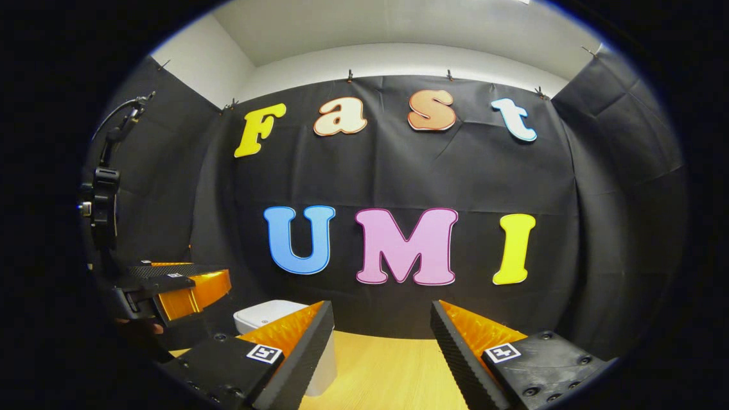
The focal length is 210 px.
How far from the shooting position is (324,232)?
0.780m

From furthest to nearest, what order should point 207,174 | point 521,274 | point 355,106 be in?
point 355,106 → point 207,174 → point 521,274

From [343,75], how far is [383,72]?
251mm

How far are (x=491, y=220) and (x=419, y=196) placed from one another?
31.1 cm

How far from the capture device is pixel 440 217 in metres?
0.722

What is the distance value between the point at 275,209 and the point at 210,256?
434mm

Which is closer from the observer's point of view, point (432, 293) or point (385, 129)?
point (432, 293)

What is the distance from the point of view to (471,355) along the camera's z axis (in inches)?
2.29

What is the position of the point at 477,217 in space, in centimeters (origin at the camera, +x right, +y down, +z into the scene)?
(43.2, 4.9, 70.2)

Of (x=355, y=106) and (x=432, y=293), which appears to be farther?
(x=355, y=106)

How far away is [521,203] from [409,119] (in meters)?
0.651

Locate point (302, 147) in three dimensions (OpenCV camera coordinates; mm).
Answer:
(-278, -292, 853)

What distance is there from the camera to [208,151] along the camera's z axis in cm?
71.3

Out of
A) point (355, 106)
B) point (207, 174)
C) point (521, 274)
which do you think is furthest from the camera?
point (355, 106)

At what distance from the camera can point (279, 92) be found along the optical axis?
2.843 ft

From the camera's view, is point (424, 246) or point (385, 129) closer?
point (424, 246)

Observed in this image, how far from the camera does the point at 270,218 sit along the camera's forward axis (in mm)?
807

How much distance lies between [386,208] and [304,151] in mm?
461

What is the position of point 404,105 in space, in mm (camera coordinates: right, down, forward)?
(189, -557, 886)

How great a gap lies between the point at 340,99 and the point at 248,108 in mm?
486

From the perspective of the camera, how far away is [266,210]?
0.808 metres

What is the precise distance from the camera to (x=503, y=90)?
866 mm

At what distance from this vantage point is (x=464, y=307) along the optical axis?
2.165ft
